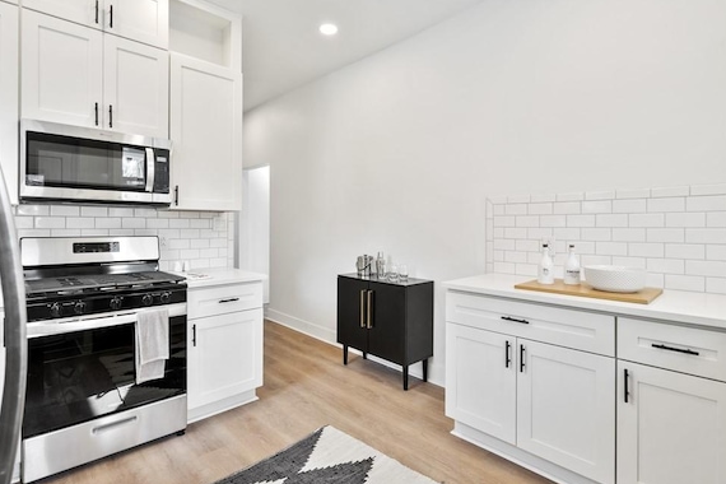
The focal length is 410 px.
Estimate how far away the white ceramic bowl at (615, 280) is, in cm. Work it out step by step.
Opposite edges: (584, 276), (646, 280)
Real size ≈ 29.2 cm
Apparent size = sqrt((646 - 584)^2 + (280 - 276)^2) = 62 px
Distance = focal length * real size / apparent size = 410 * 29.2 / 62 = 193.1 cm
